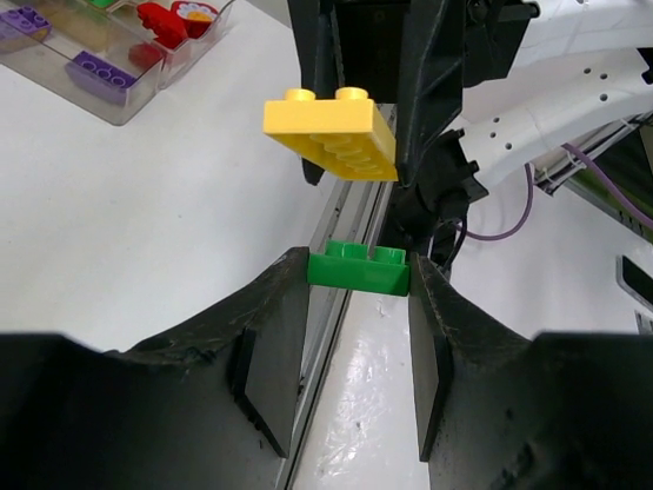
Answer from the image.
Prompt: What is the maximum extent of the lego brick near (90, 72)? No need to be exact. Use a full sentence.
Response: The estimated length of the lego brick near (90, 72) is 67 mm.

Prompt: Which is closer to the camera if you compare the green lego near (344, 266) and the lego brick near (90, 72)? Use a full sentence.
Response: Between the green lego near (344, 266) and the lego brick near (90, 72), the lens is nearest to the green lego.

